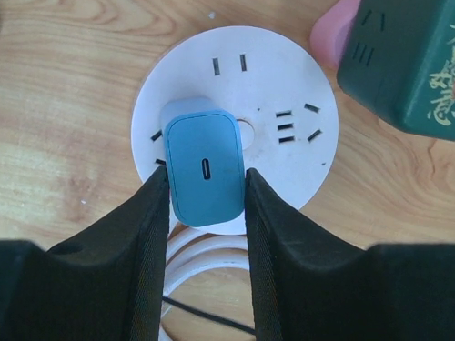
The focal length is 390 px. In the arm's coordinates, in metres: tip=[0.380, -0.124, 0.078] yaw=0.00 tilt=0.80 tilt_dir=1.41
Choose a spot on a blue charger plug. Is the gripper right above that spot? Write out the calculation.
Blue charger plug: at (203, 141)
Where the gripper would land: (209, 175)
Gap right in the picture ≈ -0.004 m
Gap up in the picture ≈ 0.014 m
Picture right, in the arm's axes = (cos(yaw), sin(yaw)) = (cos(0.00), sin(0.00)) = (1.000, 0.000)
Picture up, in the arm's axes = (-sin(yaw), cos(yaw)) = (0.000, 1.000)
Move = gap right · picture right + gap up · picture up = -0.004 · (1.000, 0.000) + 0.014 · (0.000, 1.000) = (-0.004, 0.014) m
New position = tip + move = (0.380, -0.124) + (-0.004, 0.014) = (0.376, -0.110) m
Distance to move = √((-0.004)² + 0.014²) = 0.015 m
Lined up (within 0.02 m)? 0.015 < 0.02, so yes
